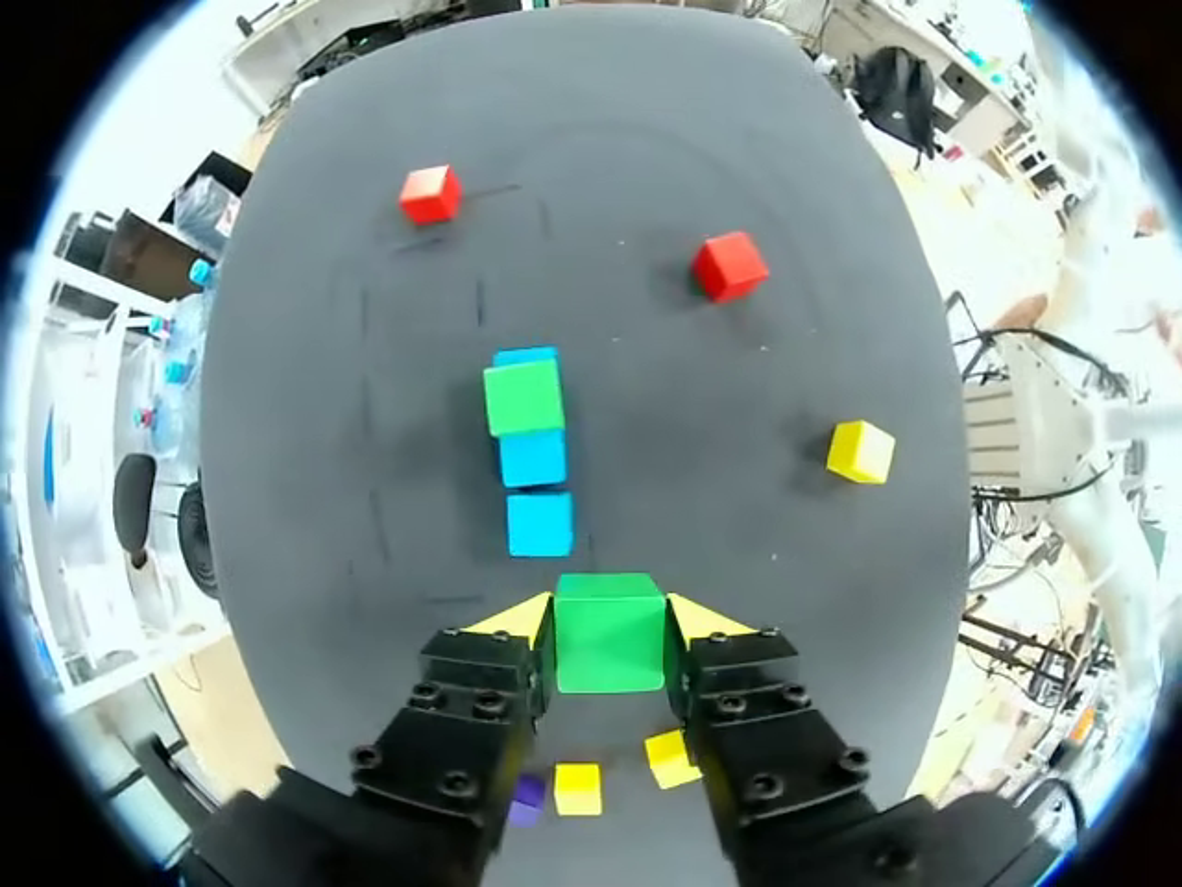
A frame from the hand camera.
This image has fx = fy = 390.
Someone ordered these by distance from the lens, farthest first: the blue cubes, then the green cube located at <610, 649>. Is that correct or wrong?
[A] correct
[B] wrong

A

Suppose a depth-based mist overlay is applied to the picture. Which of the green cube located at <610, 649> or the blue cubes would be hidden less by the mist?
[A] the blue cubes
[B] the green cube

B

